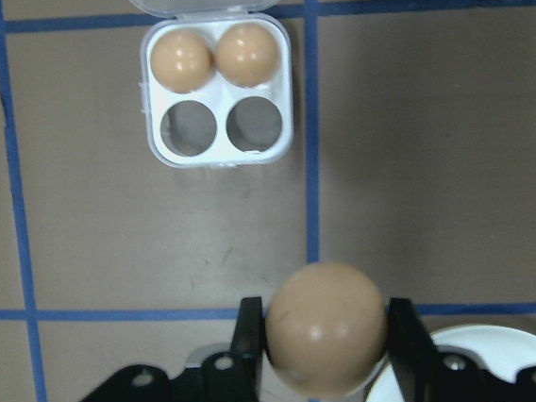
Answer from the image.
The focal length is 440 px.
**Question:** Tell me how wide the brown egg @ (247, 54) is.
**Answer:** Maybe 1.6 in.

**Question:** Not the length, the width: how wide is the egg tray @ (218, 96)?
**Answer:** Best guess: 4.3 in.

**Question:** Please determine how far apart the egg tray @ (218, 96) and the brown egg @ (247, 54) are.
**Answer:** approx 1.7 in

